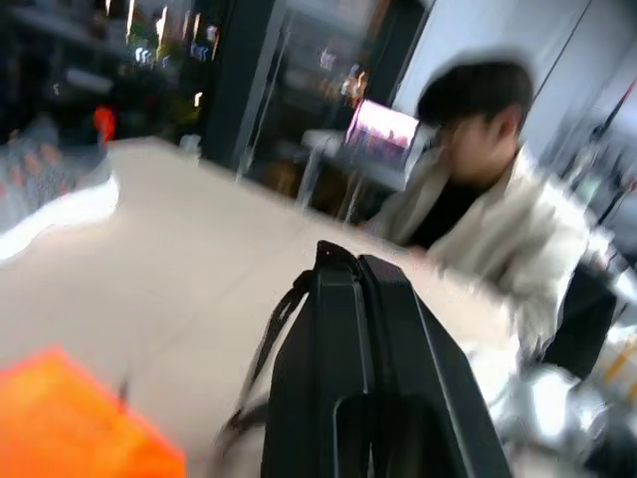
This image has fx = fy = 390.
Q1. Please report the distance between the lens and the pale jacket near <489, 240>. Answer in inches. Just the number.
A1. 34.6

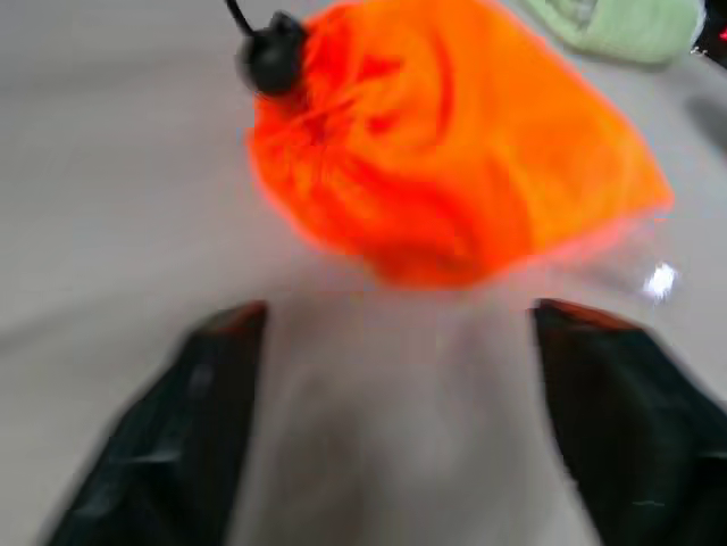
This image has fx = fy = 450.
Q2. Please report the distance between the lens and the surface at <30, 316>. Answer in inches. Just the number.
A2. 4.3

